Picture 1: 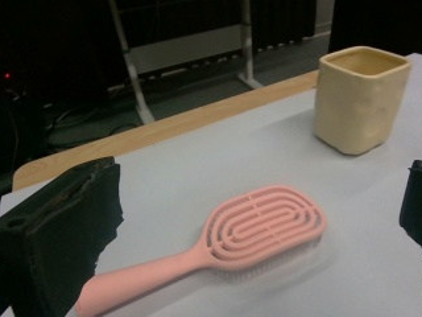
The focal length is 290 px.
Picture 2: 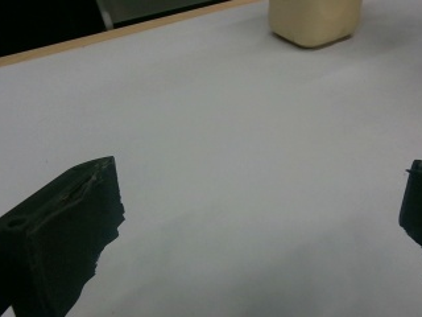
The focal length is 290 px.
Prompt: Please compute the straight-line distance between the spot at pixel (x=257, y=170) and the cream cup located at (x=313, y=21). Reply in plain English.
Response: About 7.3 inches apart.

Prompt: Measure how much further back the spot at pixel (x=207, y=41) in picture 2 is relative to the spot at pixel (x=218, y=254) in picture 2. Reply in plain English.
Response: Estimated 7.7 inches.

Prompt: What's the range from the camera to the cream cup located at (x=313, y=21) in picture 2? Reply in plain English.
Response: The depth is 10.9 inches.

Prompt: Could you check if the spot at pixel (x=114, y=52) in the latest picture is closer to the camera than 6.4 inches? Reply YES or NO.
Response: NO.

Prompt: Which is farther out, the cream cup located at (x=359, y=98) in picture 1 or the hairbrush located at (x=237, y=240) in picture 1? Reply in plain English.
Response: Farther: the cream cup

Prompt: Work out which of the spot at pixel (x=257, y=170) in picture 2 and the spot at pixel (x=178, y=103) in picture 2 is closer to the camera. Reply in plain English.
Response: It looks like the spot at pixel (x=257, y=170) in picture 2 is nearer.

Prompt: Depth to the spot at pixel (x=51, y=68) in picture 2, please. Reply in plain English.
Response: I'd estimate 13.2 inches.

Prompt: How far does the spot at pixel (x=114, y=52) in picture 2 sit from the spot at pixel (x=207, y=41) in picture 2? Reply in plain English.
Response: It's about 4.4 inches.

